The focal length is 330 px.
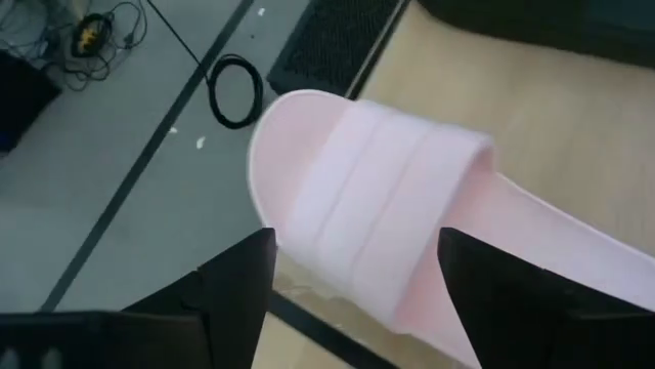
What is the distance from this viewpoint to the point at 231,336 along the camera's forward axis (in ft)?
0.232

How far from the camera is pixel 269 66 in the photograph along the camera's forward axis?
152.1 cm

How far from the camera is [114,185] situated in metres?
1.551

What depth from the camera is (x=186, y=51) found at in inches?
66.04

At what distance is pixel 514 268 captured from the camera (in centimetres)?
7.6

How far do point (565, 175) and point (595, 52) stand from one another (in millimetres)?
79

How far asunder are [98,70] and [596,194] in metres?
2.241

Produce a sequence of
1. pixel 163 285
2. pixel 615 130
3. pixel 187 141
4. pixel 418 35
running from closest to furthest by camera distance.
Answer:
1. pixel 615 130
2. pixel 418 35
3. pixel 163 285
4. pixel 187 141

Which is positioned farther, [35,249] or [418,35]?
[35,249]

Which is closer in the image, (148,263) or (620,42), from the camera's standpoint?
(620,42)

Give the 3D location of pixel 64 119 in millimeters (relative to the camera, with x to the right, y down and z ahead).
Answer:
(-1418, -364, 1752)

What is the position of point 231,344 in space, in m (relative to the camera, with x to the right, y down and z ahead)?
(-0.021, 0.034, 0.071)

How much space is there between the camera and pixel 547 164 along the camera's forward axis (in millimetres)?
187

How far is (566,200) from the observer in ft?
0.589

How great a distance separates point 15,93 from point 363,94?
2.243 m

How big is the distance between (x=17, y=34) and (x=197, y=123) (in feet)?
4.195

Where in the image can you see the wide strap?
(375, 195)

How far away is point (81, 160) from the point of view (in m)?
1.643
